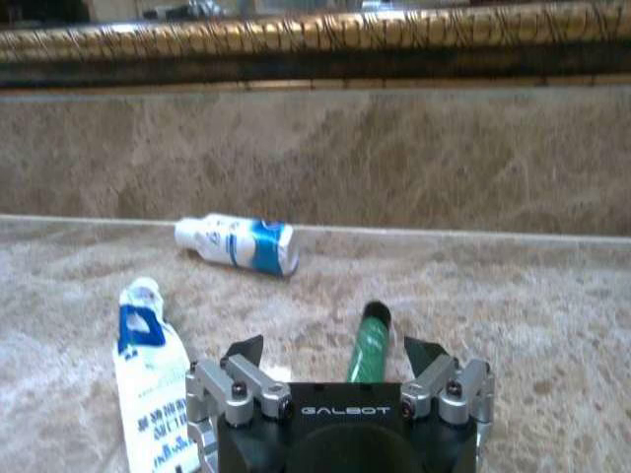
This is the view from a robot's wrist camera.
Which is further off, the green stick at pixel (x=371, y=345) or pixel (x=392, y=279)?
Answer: Pixel (x=392, y=279)
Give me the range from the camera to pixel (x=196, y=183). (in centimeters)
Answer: 40.0 centimeters
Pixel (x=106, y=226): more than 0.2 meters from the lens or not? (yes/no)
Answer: Yes
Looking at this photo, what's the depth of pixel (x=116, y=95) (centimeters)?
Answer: 37.3 centimeters
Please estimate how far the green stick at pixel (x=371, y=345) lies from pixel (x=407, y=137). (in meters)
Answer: 0.188 meters
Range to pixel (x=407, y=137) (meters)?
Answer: 0.346 meters
